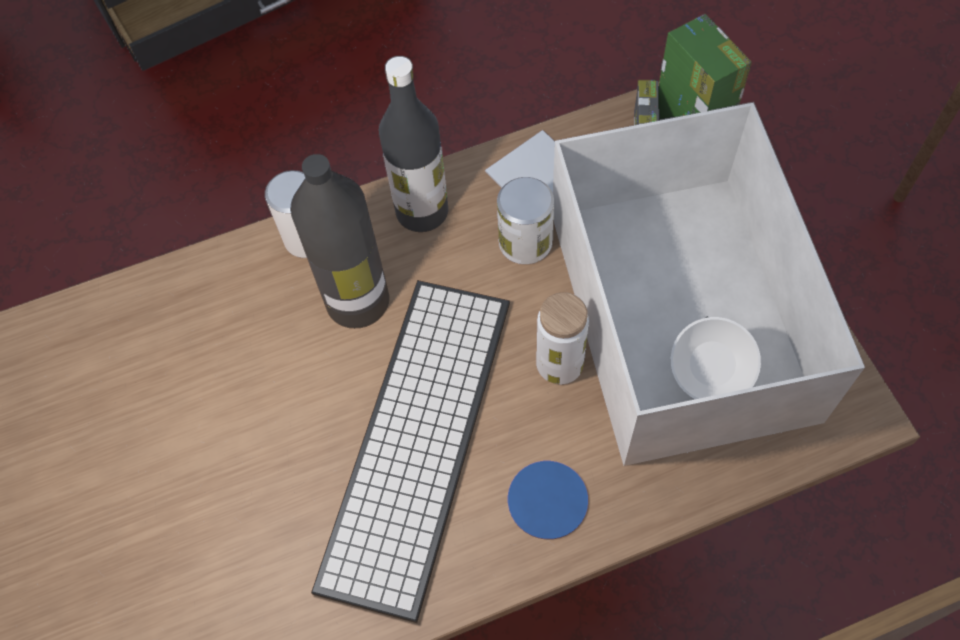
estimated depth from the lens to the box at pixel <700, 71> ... 133 cm.
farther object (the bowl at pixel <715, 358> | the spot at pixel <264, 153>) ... The spot at pixel <264, 153>.
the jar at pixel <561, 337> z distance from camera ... 119 cm.
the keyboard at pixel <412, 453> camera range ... 126 cm.
